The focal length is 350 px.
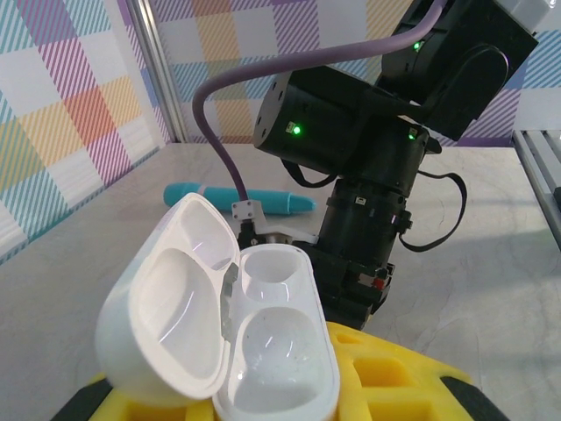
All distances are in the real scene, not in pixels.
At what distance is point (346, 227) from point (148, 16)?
0.726 meters

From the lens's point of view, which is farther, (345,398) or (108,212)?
(108,212)

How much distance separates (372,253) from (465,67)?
0.130m

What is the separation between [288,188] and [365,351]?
0.494m

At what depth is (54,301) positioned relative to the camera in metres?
0.417

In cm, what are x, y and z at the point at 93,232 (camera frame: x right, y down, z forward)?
(-28.6, 3.3, 53.6)

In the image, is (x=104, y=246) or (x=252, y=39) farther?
(x=252, y=39)

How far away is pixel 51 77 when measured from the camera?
1.910 ft

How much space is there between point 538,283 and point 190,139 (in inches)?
30.49

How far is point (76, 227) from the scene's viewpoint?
0.558m

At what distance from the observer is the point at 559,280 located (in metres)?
0.336

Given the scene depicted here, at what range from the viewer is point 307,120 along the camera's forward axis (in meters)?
0.218

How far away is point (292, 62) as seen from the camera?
173 millimetres

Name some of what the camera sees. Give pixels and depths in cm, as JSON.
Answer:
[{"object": "charging case", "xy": [277, 342], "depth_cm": 7.2}]

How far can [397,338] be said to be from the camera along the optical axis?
1.016ft

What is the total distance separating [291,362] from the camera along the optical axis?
0.068 metres

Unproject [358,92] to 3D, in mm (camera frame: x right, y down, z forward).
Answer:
(54, -77, 221)

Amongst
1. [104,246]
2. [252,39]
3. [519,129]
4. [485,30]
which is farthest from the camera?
[252,39]
